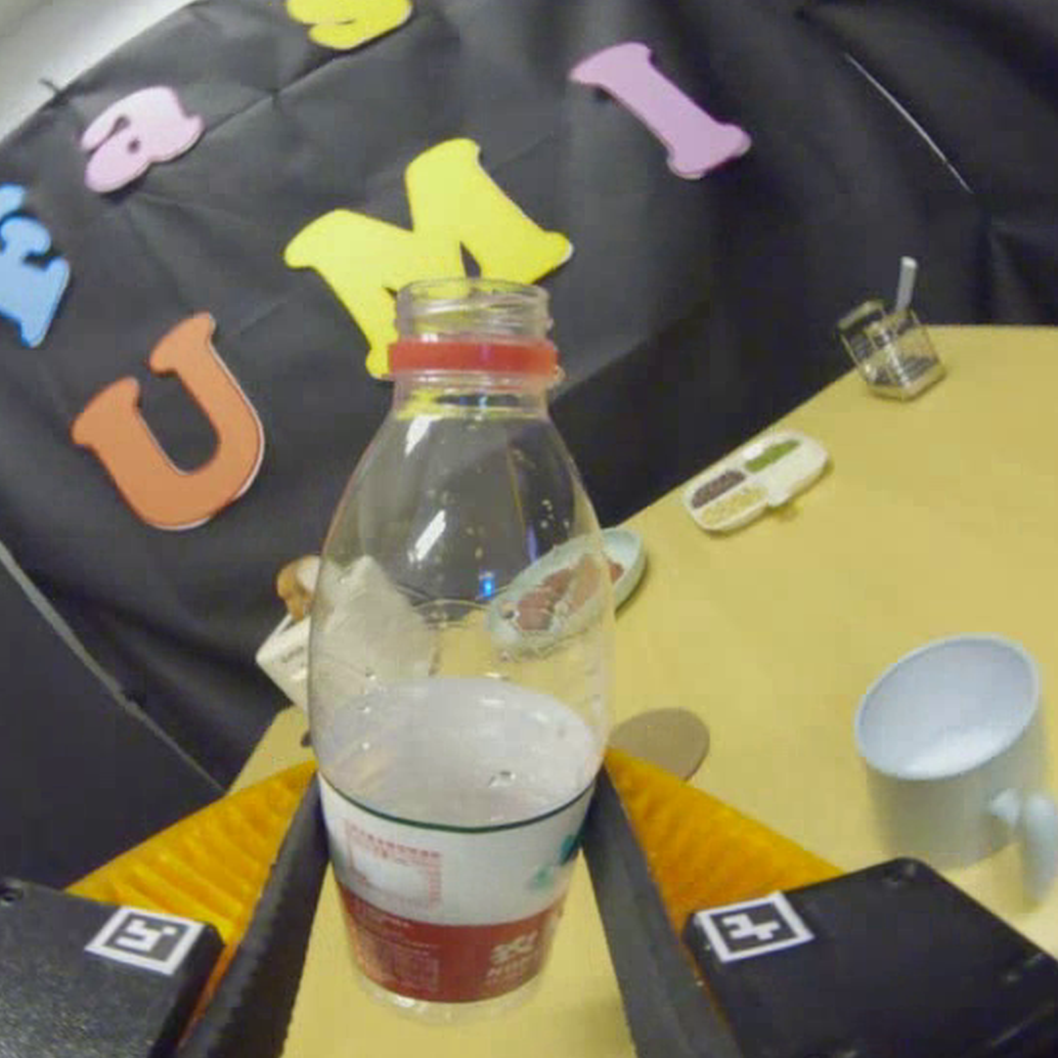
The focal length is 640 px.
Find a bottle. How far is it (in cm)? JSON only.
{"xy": [458, 650], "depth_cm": 9.5}
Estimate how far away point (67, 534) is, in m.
0.918
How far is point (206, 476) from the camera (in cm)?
90.2
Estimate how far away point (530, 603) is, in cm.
9.6
